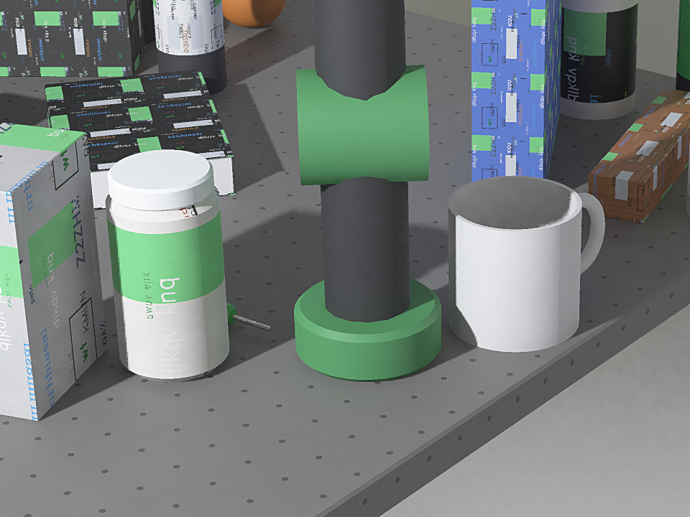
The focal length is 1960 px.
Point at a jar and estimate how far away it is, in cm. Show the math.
Location: (167, 265)
Endpoints: (159, 150), (174, 381)
Size in pixels = sqrt((174 - 159)^2 + (381 - 150)^2) = 231 px
True size: about 14.9 cm
Distance = focal length * true size / size in pixels = 1960 * 14.9 / 231 = 126.4 cm
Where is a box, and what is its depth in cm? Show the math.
Location: (46, 268)
Endpoints: (53, 128), (53, 403)
Size in pixels = 403 - 128 = 275 px
True size: about 17.5 cm
Distance = focal length * true size / size in pixels = 1960 * 17.5 / 275 = 124.7 cm
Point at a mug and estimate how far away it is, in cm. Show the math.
Location: (518, 266)
Endpoints: (526, 176), (526, 351)
Size in pixels = 351 - 176 = 175 px
True size: about 12.3 cm
Distance = focal length * true size / size in pixels = 1960 * 12.3 / 175 = 137.8 cm
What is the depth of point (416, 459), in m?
1.19
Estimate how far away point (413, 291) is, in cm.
129.6
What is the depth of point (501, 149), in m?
1.48
